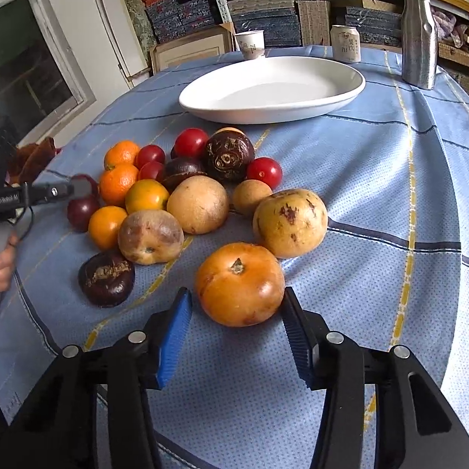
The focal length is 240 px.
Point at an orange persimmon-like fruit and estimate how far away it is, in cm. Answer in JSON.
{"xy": [240, 279], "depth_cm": 10.0}
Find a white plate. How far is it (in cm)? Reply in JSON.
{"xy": [274, 88], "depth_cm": 29.4}
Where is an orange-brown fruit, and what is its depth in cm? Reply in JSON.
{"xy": [124, 152], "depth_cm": 21.9}
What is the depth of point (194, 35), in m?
1.05
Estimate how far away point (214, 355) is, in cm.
11.0
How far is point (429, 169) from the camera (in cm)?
14.9
